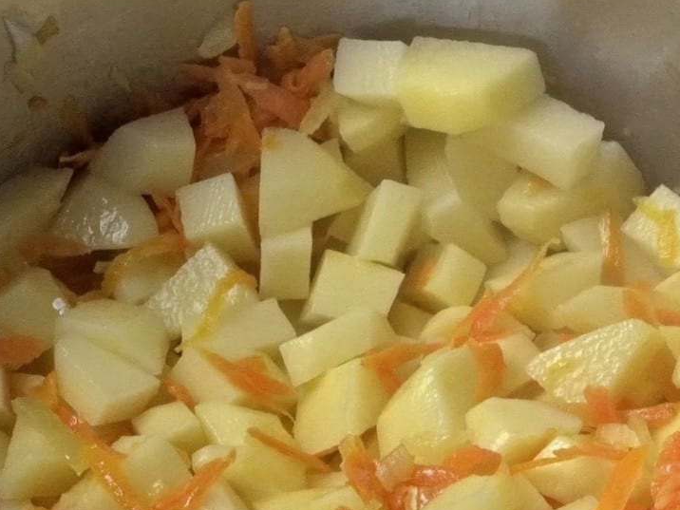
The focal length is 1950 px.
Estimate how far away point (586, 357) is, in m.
0.403
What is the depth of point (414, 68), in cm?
42.5
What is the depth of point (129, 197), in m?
0.437
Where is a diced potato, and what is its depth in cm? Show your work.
Location: (572, 204)
Opposite edges: (501, 221), (639, 172)
Span in pixels = sqrt((639 - 501)**2 + (221 - 172)**2) = 146 px
Actual span ~ 3.3 cm
Depth = focal length * actual span / span in pixels = 1950 * 3.3 / 146 = 44.1 cm
